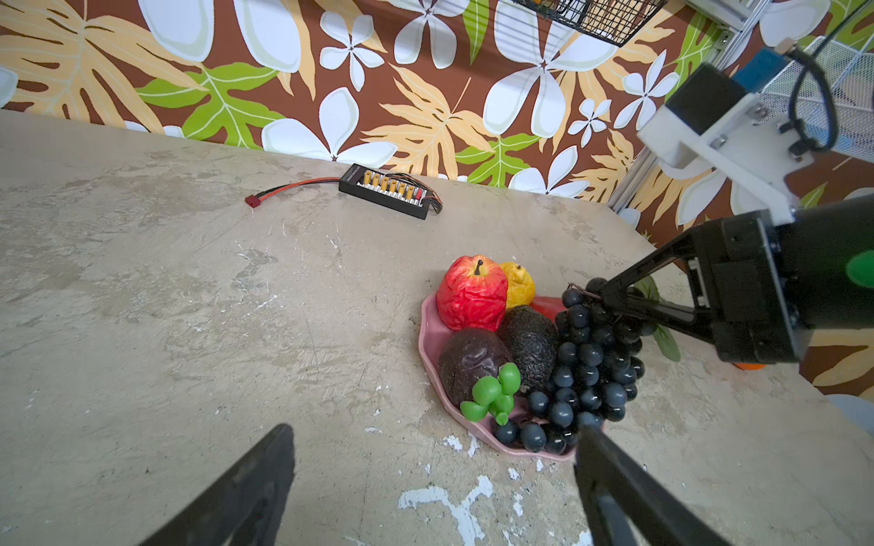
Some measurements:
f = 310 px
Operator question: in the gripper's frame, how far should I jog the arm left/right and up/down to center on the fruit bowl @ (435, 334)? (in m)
It's 0.001 meters right and 0.101 meters down.
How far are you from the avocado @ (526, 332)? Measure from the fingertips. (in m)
The avocado @ (526, 332) is 0.193 meters away.
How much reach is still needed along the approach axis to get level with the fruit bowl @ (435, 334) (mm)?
180 millimeters or so.
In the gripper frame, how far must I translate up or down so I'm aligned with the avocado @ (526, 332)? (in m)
Move the gripper 0.080 meters down.
